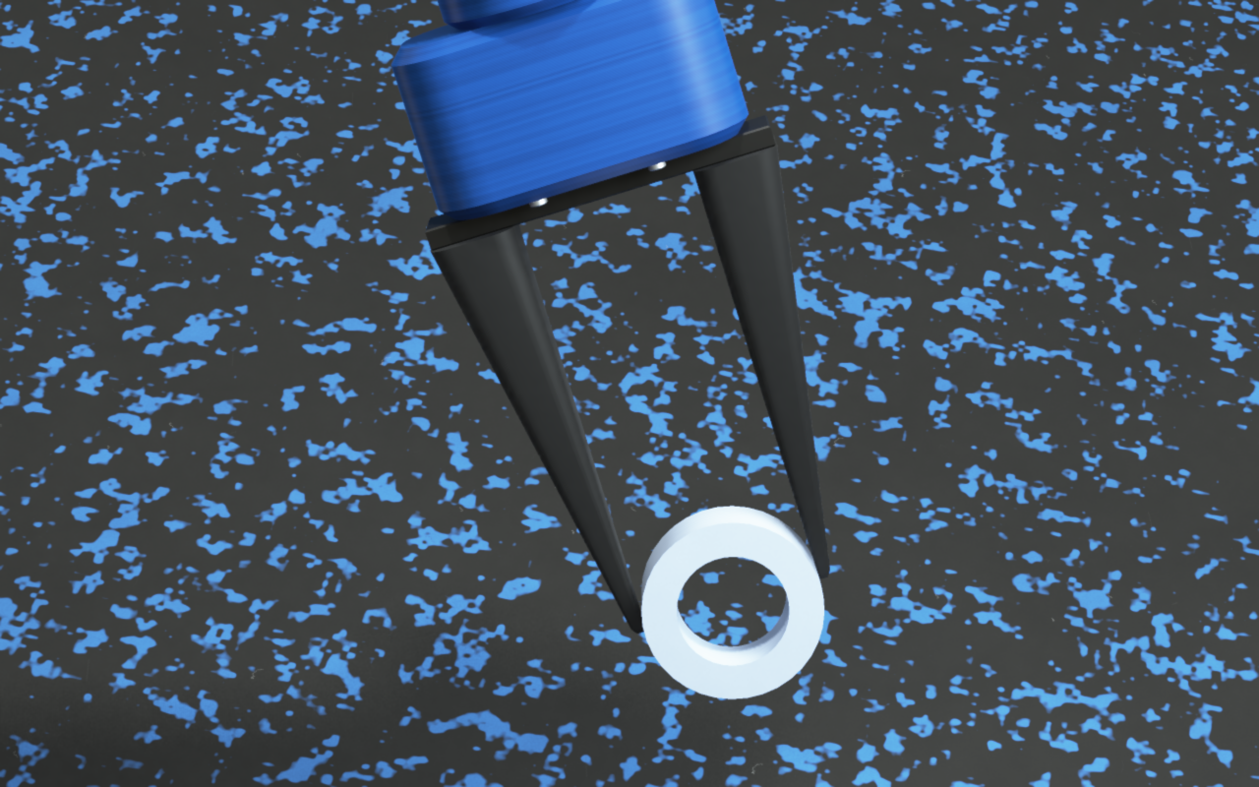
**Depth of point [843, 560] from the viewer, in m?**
1.40 metres

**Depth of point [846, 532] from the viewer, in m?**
1.41 metres

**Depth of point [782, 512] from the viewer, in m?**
1.42 metres

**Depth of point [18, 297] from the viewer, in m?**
1.49 metres

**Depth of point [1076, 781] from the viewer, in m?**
1.32 metres

